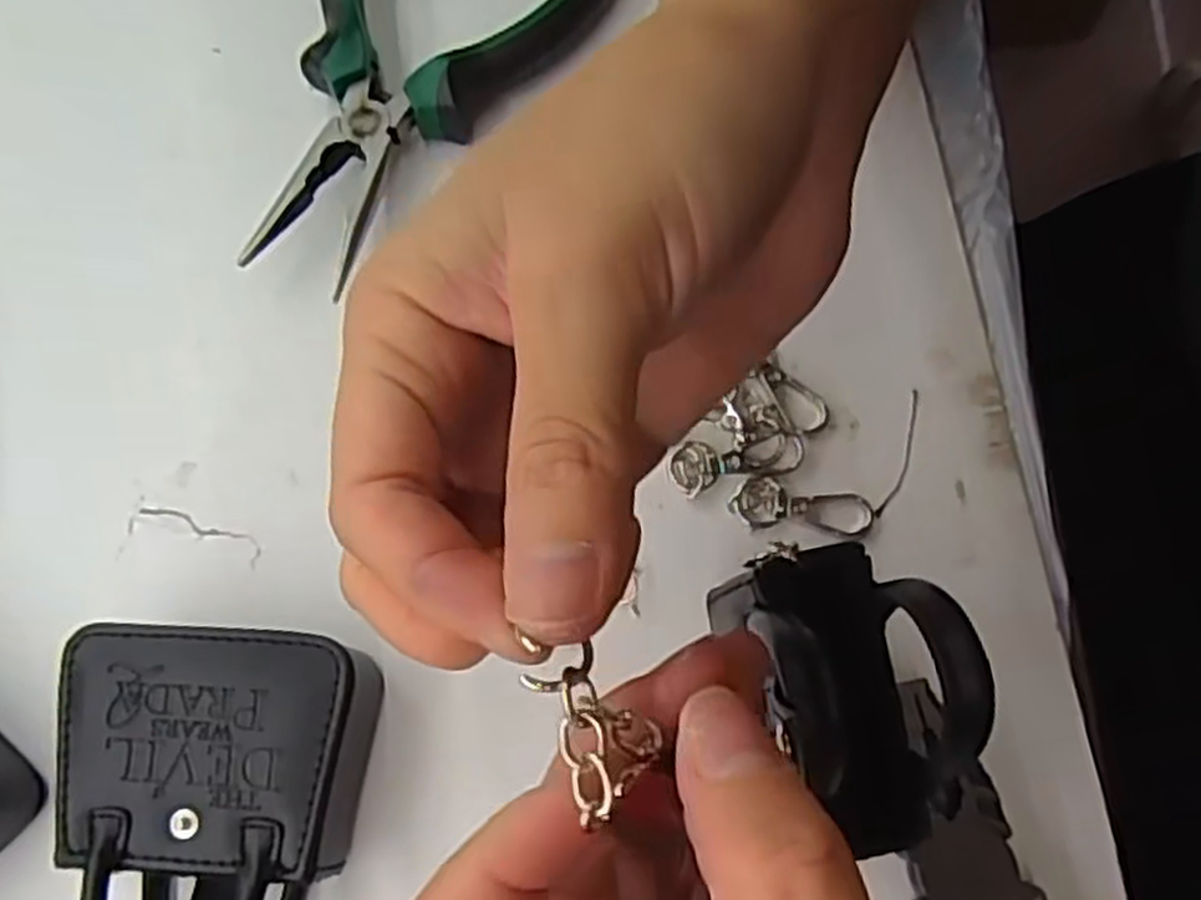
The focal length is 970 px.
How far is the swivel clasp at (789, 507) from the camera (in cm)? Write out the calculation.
Edges: (729, 502), (880, 513)
Physical span ≈ 4.5 cm
Span in the image = √((880 - 729)² + (513 - 502)²) = 151 px
Depth = focal length × physical span / span in the image = 970 × 4.5 / 151 = 28.9 cm
